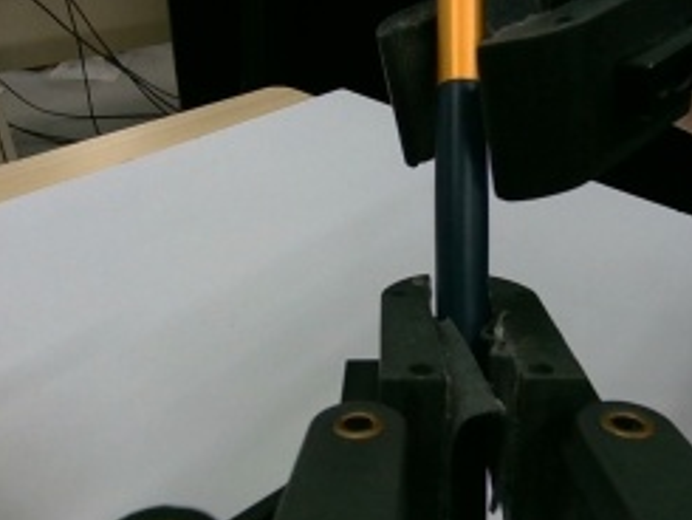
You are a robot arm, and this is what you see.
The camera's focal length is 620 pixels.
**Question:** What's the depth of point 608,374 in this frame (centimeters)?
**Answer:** Looks like 33.5 centimeters.

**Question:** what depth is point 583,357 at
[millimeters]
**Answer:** Point 583,357 sits about 346 millimeters away.

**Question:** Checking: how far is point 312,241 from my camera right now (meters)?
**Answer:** It's about 0.433 meters away.

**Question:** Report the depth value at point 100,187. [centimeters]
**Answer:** It's about 47.8 centimeters away.

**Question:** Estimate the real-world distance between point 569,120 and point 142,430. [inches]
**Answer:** My estimate is 10.4 inches.

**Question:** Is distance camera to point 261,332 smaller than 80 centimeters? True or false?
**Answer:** True

